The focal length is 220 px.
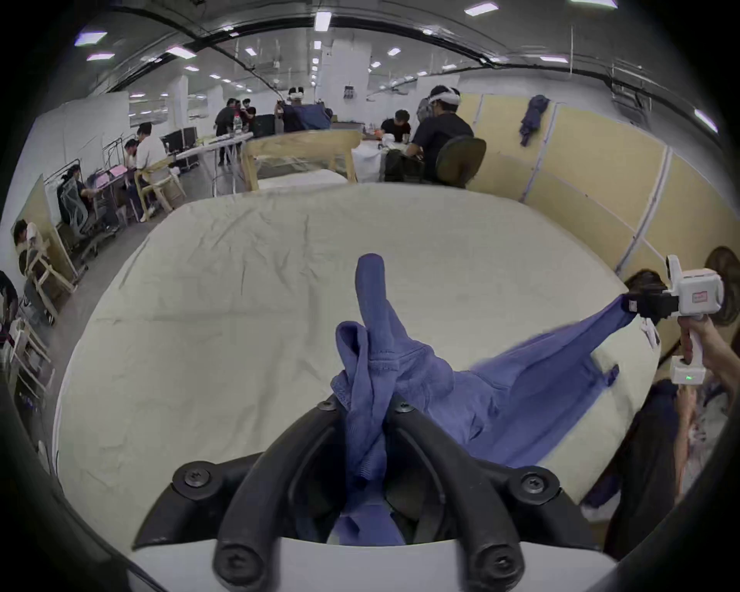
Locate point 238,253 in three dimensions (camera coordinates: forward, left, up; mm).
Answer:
(443, 304, 102)

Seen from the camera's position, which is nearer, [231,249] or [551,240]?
[231,249]

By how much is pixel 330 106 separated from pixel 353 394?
258.06 inches

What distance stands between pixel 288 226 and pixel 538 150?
1967 millimetres

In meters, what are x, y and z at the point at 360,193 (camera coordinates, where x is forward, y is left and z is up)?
(0.760, 0.035, 0.388)

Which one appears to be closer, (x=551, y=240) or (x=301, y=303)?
(x=301, y=303)

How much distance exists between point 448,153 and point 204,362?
158.1cm

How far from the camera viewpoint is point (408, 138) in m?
2.901

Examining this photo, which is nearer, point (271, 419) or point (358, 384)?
point (358, 384)

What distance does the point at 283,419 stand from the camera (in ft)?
0.727

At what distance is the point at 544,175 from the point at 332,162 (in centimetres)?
160.2

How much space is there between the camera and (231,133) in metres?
1.053

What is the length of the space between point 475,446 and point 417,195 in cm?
85.4

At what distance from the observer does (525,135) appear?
118.8cm

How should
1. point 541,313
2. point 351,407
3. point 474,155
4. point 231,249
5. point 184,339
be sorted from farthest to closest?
point 474,155, point 231,249, point 541,313, point 184,339, point 351,407

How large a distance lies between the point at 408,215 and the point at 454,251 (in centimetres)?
21.2

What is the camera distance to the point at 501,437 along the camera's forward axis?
0.668ft

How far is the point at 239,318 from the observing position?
0.317 m

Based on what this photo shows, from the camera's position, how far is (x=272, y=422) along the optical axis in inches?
8.55

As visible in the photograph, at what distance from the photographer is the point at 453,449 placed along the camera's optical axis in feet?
0.200

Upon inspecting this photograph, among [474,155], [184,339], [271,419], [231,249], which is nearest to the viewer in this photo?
[271,419]

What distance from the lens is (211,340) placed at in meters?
0.279

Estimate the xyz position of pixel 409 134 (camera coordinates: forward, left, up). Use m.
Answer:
(2.866, -0.635, 2.622)
